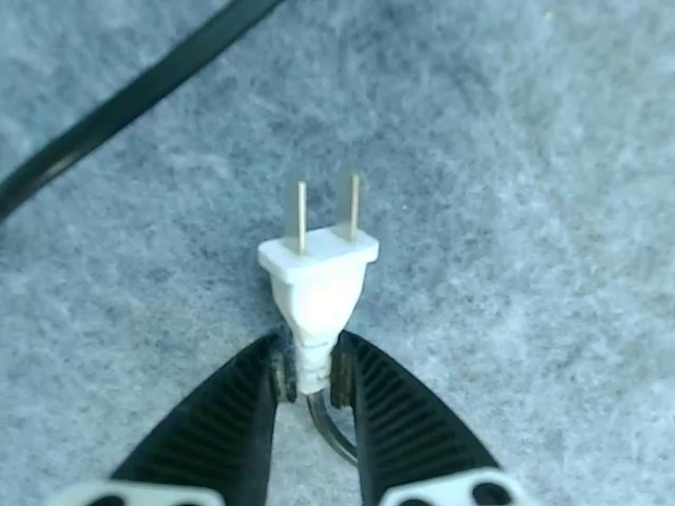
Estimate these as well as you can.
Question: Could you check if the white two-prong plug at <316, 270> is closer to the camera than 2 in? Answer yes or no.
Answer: No

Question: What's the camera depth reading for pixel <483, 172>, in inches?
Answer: 4.1

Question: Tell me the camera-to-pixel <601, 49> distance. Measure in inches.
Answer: 3.8

